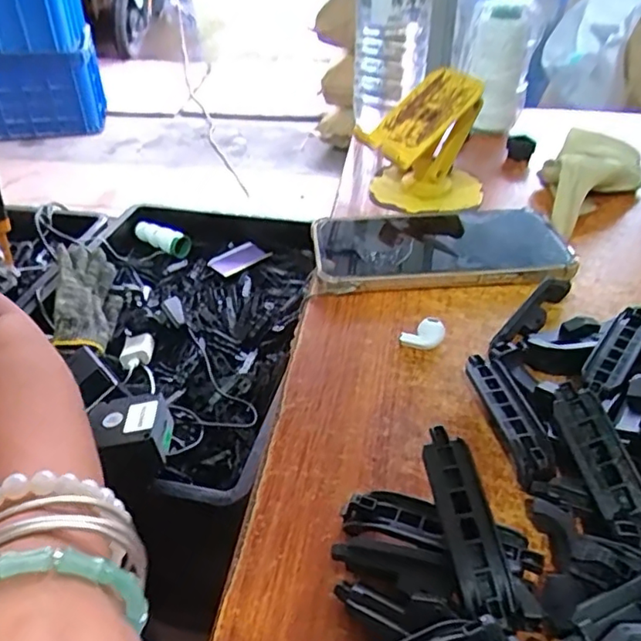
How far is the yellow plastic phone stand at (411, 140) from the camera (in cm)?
46.7
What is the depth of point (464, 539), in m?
0.217
